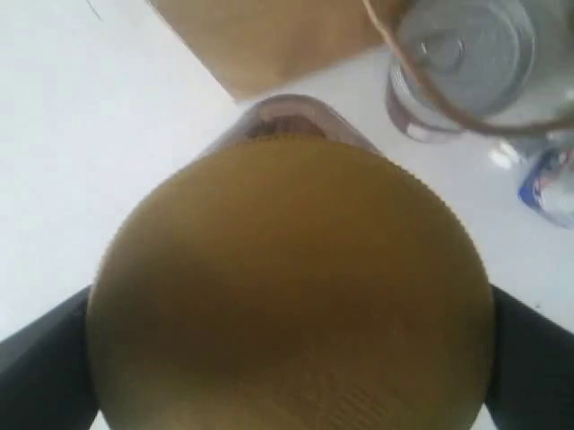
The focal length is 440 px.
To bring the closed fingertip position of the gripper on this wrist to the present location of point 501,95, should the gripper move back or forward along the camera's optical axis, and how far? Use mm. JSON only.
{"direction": "forward", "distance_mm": 120}

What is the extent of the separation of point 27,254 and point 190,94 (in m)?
0.223

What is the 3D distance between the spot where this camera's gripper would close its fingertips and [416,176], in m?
0.268

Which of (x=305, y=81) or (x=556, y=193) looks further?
(x=305, y=81)

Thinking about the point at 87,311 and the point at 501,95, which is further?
the point at 501,95

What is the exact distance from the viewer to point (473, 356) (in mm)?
88

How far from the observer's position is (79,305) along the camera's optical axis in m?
0.099

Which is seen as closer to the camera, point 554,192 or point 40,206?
point 554,192

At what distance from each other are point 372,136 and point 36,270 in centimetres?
33.8

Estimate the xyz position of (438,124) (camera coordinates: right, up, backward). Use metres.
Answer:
(0.094, 0.044, -0.274)

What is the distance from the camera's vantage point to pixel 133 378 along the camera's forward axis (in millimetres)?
85

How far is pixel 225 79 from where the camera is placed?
0.309m

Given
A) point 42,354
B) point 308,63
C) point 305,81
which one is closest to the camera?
point 42,354

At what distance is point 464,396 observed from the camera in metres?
0.085

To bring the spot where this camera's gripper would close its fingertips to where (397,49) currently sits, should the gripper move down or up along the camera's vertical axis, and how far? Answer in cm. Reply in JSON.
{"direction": "up", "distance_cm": 11.2}

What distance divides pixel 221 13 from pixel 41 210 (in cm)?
30.4

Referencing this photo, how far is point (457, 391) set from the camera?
85 millimetres

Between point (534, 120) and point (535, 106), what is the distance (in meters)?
0.011

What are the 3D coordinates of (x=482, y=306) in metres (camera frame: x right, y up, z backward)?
(0.041, -0.023, -0.093)

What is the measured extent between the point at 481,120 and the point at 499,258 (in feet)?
0.490

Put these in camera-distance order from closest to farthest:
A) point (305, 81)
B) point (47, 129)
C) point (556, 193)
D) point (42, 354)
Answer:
point (42, 354), point (556, 193), point (305, 81), point (47, 129)

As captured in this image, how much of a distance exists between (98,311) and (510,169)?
335 mm

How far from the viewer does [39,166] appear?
424 millimetres

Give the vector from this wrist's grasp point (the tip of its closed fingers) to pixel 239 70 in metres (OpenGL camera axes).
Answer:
(-0.033, 0.117, -0.181)

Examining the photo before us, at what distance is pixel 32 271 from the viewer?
42.7cm

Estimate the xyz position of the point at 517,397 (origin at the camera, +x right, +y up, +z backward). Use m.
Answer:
(0.046, -0.040, -0.089)

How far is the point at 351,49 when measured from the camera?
0.338 meters
